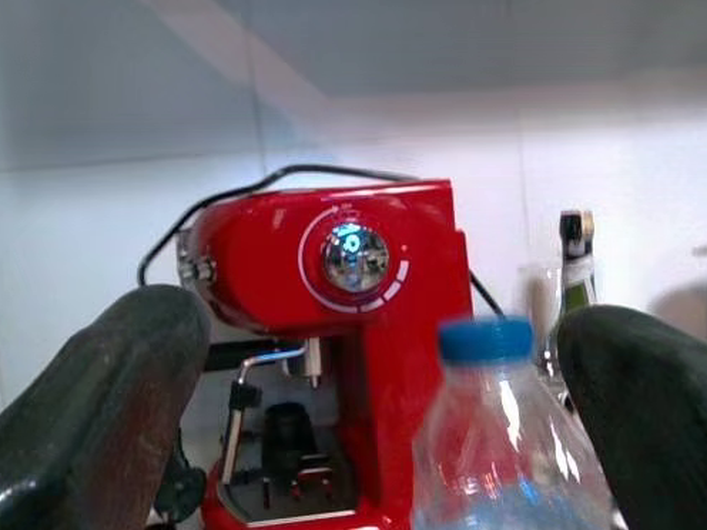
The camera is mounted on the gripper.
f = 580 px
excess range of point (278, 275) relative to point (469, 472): 219 millimeters
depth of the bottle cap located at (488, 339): 178 millimeters
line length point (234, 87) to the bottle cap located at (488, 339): 477 millimeters
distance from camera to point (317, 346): 475 millimeters
